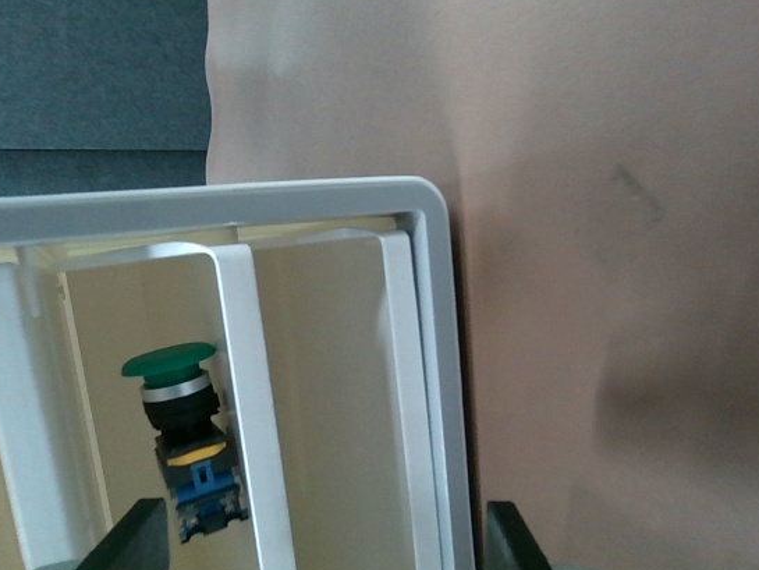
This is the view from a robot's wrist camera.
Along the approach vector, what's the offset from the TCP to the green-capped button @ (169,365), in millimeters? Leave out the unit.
58
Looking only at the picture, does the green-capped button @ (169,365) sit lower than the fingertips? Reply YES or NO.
NO.
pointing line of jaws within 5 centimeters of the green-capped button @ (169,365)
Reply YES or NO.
NO.
